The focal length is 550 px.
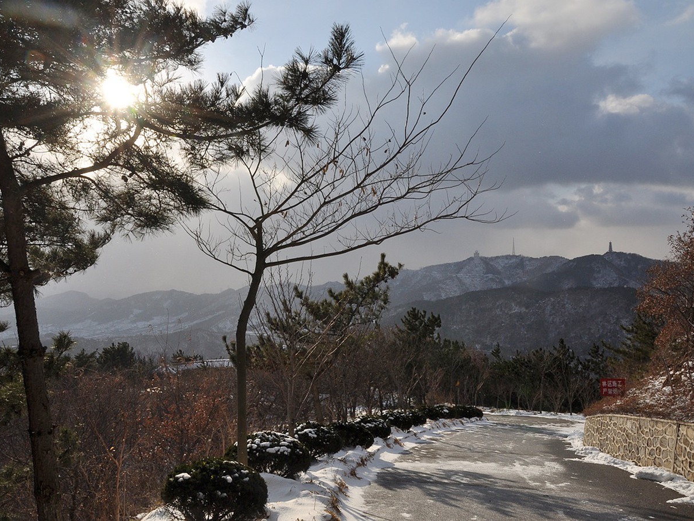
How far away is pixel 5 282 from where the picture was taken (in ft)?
23.4

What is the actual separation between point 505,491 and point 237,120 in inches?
295

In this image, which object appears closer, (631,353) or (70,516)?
(70,516)

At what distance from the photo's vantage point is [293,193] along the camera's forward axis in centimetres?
669

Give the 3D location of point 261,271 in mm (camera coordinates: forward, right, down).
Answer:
(6780, -1060, 132)

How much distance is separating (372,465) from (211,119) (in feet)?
28.9

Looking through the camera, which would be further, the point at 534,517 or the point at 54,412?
the point at 54,412

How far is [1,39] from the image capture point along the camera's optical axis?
16.6 ft

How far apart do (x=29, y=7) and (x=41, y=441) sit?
4170mm

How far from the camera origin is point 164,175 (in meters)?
6.46

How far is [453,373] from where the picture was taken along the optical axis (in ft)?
152

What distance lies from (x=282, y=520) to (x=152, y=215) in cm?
403

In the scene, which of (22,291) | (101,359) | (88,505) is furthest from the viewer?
(101,359)

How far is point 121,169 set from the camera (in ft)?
21.5

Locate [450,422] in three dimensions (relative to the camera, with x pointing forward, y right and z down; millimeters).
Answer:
(28062, 5235, 8171)

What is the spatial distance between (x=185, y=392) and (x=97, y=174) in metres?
12.2

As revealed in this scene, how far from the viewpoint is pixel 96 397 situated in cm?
1922

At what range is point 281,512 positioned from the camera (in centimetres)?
644

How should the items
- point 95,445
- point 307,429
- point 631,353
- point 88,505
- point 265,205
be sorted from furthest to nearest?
point 631,353 → point 95,445 → point 88,505 → point 307,429 → point 265,205

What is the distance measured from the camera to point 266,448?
8.34 meters

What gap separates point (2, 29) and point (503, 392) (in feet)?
174

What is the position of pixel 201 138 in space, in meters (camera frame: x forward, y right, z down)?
(6.07, -1.61, -1.35)
